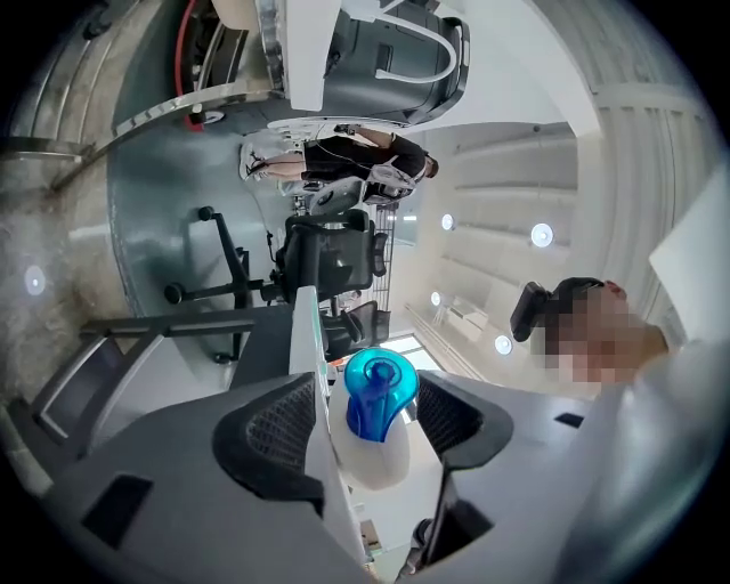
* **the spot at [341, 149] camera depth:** 101.7 cm.
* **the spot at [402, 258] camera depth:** 658.2 cm.
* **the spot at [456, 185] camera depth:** 549.9 cm.
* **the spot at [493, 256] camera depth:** 481.9 cm.
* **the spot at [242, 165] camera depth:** 89.5 cm.
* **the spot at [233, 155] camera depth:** 80.3 cm.
